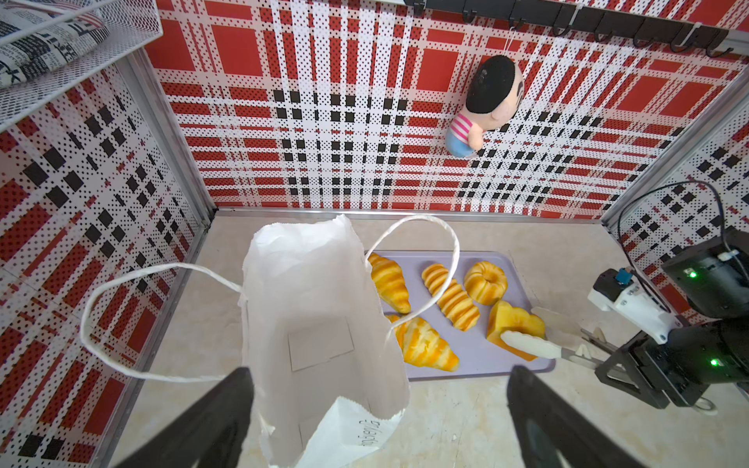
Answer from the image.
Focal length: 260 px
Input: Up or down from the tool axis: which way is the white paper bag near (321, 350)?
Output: Move the gripper down.
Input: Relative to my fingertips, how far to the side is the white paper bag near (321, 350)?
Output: Estimate: 10.3 centimeters to the left.
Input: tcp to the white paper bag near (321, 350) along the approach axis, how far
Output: The white paper bag near (321, 350): 27.0 centimeters.
